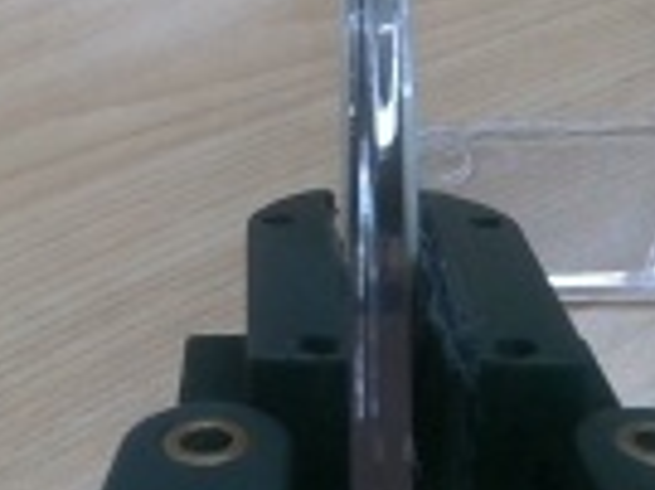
In this image, the depth of the spot at pixel (x=94, y=123) is roughly 25.5 centimeters.
The distance from the camera to the spot at pixel (x=196, y=274) is 23.1 centimeters.
In camera coordinates, the spot at pixel (x=172, y=443) has a depth of 7.8 centimeters.
The distance from the camera to the spot at pixel (x=477, y=269) is 9.9 centimeters.
From where the picture was taken, the spot at pixel (x=477, y=439) is about 8.2 centimeters away.
From the look of it, the spot at pixel (x=458, y=147) is 24.7 centimeters from the camera.
The distance from the camera to the spot at pixel (x=424, y=12) is 27.0 centimeters.
